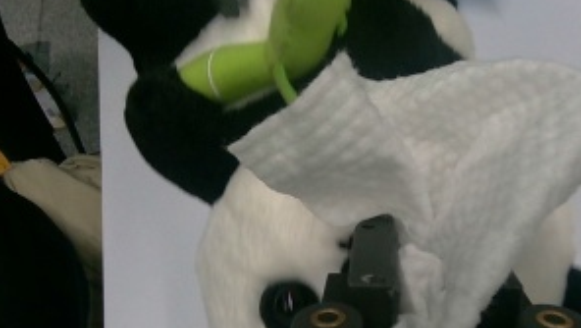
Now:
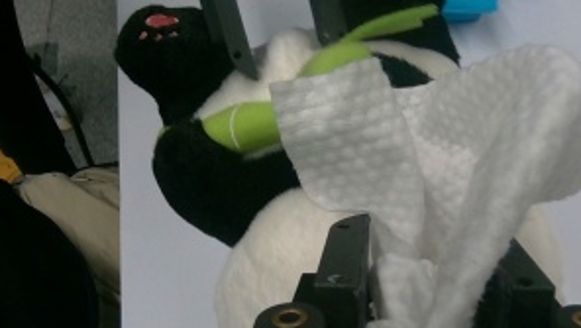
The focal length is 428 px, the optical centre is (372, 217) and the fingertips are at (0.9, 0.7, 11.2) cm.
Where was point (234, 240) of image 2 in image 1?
[215, 196]
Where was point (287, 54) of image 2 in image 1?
out of view
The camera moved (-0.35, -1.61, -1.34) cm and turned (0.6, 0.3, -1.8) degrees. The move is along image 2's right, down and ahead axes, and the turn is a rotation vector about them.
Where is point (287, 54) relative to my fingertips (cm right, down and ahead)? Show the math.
Same point in image 1: out of view, so can't triangulate
Estimated depth ≈ 18.0 cm
Right of the camera = (x - centre x) · depth / focal length = (287 - 372) · 18.0 / 428 = -3.6 cm
Down from the camera = (y - centre y) · depth / focal length = (54 - 217) · 18.0 / 428 = -6.9 cm
From the fingertips = (right, down, depth) - fingertips = (-3.6, -6.9, 18.0) - (0.9, 0.7, 11.2) = (-4.5, -7.6, 6.8) cm
Between the fingers? no
